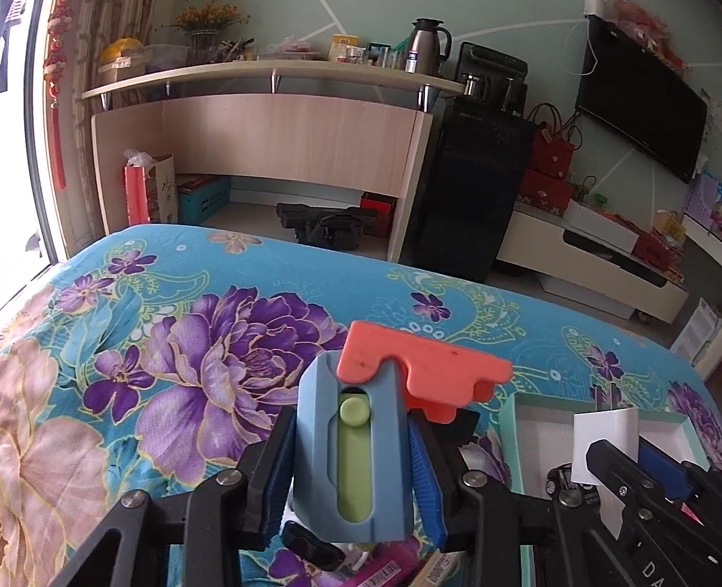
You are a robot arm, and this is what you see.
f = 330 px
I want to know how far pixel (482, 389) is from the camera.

12.1 centimetres

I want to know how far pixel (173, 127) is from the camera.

127.3 centimetres

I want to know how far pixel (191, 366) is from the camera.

23.9 centimetres

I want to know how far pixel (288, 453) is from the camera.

9.0 centimetres

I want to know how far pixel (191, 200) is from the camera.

130.8 centimetres

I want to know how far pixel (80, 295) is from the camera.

27.2 centimetres

